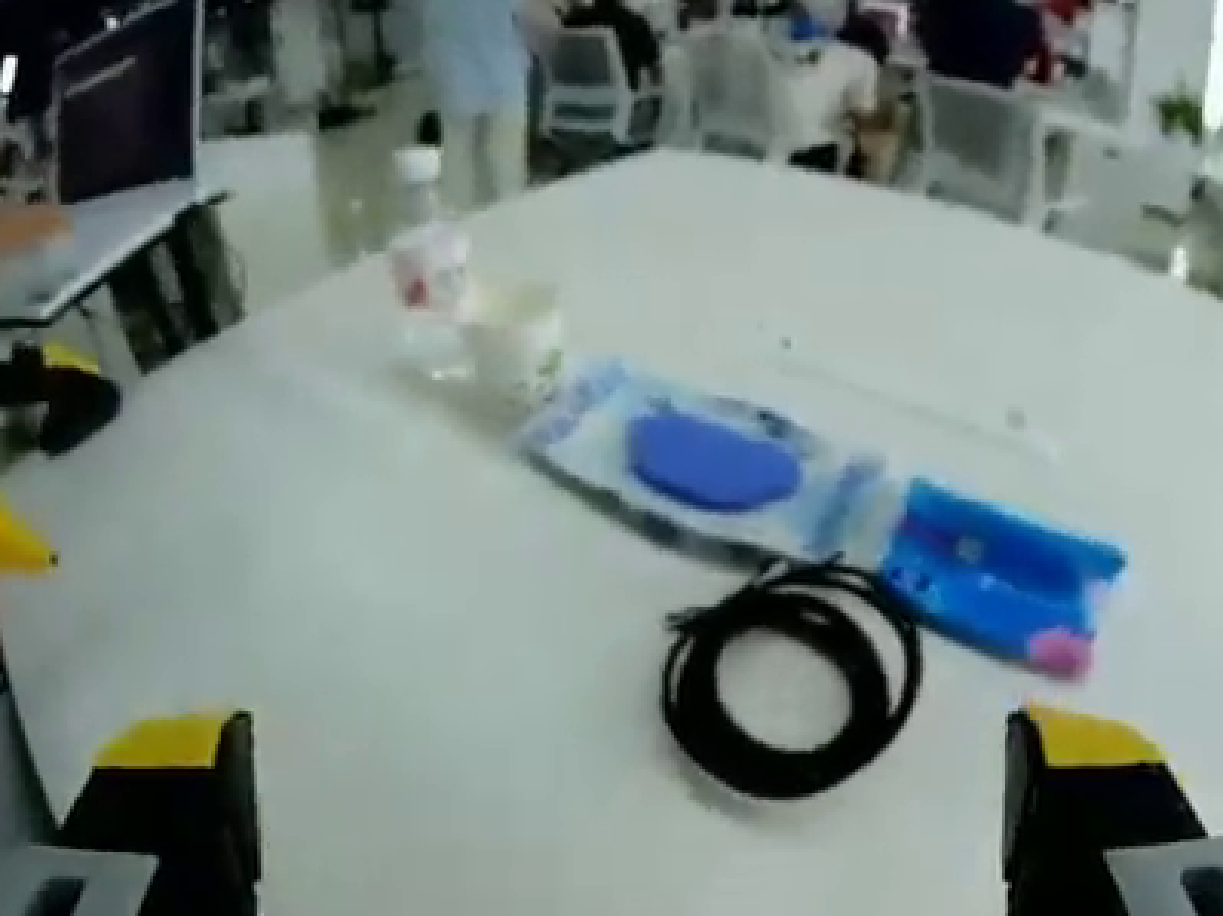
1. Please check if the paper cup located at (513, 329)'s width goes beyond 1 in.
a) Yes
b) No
a
